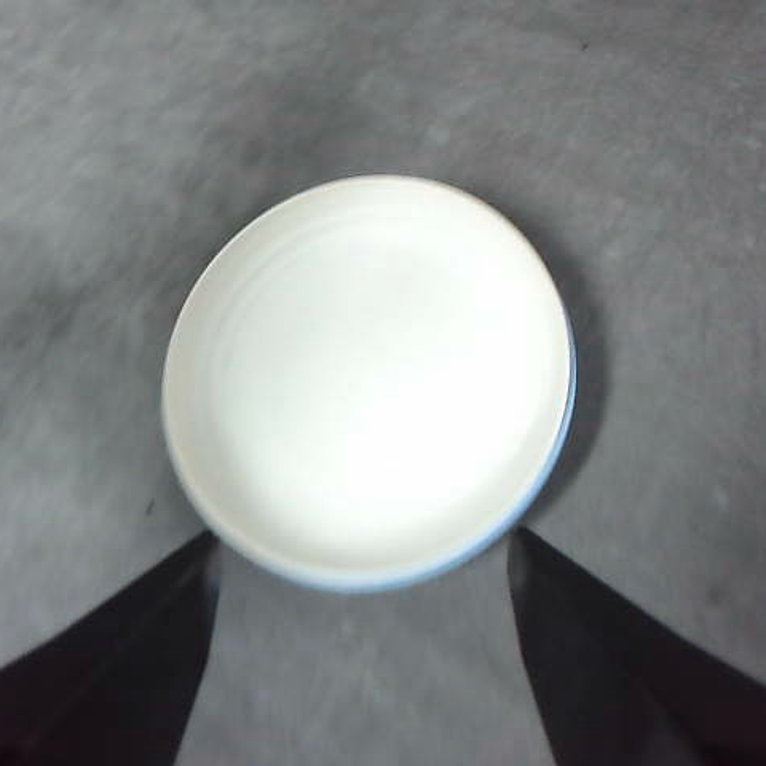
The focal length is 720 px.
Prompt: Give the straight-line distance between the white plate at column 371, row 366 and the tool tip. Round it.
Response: 10in

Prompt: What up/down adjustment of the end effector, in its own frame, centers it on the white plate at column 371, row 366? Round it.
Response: down: 2in

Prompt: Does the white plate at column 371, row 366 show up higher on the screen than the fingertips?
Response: yes

